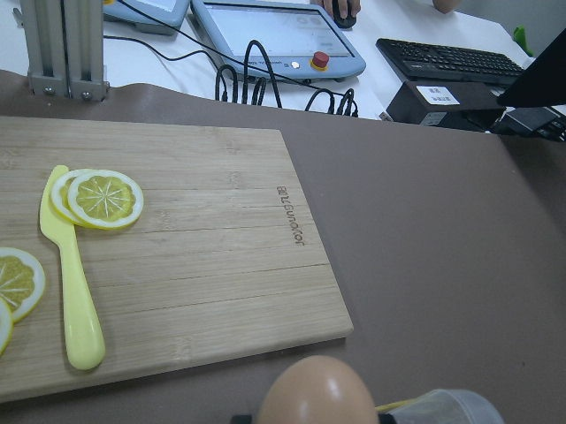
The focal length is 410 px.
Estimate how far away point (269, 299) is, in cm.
33.8
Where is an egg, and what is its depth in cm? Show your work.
Pixel: (319, 390)
Endpoints: (270, 389), (367, 389)
Apparent span = 367 - 270 = 97 px
True span ≈ 3.8 cm
Depth = focal length * true span / apparent span = 410 * 3.8 / 97 = 16.1 cm
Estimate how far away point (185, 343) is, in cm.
29.6
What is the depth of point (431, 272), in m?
0.435
